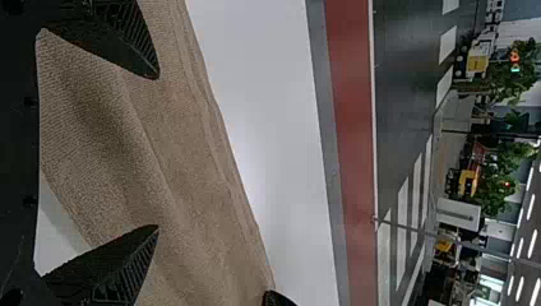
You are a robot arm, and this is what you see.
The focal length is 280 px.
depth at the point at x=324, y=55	206.4 centimeters.
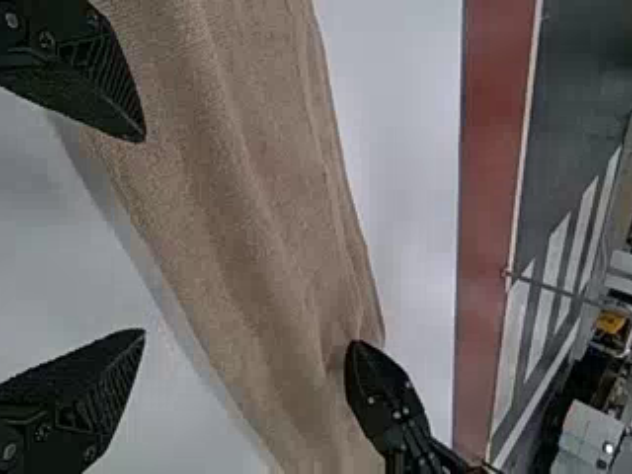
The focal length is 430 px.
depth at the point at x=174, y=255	25.3 centimeters.
